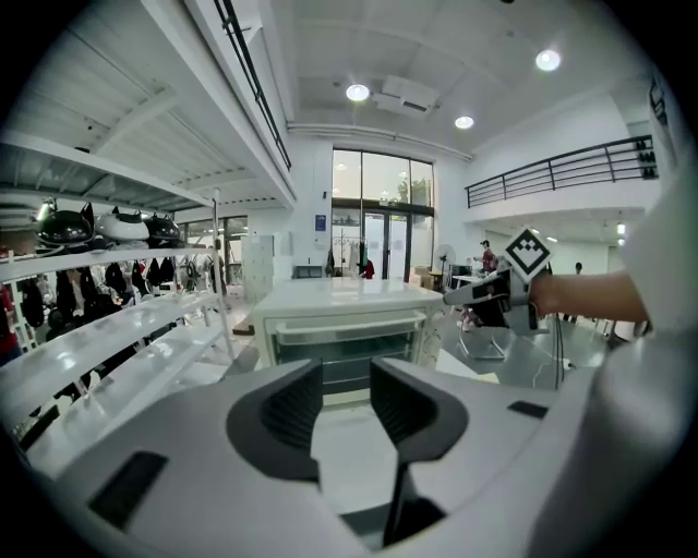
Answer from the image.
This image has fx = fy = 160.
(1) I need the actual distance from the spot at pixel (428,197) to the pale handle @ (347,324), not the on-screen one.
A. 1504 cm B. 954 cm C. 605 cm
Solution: C
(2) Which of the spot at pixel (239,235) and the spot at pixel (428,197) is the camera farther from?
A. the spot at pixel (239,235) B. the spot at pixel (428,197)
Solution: B
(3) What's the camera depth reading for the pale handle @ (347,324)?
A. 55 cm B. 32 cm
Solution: B
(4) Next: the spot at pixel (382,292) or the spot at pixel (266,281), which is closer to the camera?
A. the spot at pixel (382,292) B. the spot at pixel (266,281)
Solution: A
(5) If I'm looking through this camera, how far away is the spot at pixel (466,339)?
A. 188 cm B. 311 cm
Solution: A
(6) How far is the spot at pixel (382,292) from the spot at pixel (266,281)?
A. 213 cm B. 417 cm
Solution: B
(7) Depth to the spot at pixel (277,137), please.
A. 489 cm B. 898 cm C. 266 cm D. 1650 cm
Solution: C
